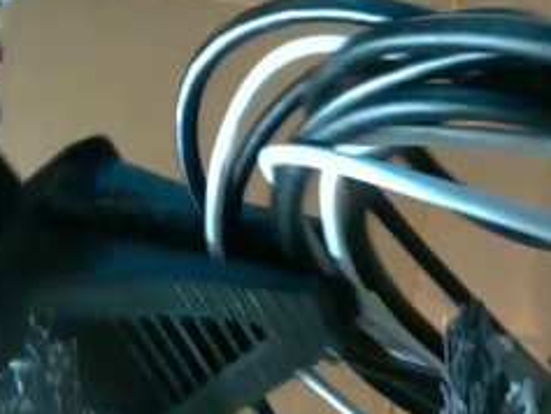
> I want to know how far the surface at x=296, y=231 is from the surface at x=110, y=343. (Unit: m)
0.044 m
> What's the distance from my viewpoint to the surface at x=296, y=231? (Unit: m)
0.146 m
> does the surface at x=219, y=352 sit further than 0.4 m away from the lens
no
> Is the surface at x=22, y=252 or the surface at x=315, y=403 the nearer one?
the surface at x=22, y=252
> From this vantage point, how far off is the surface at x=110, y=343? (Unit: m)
0.152 m
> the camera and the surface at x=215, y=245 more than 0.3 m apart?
no
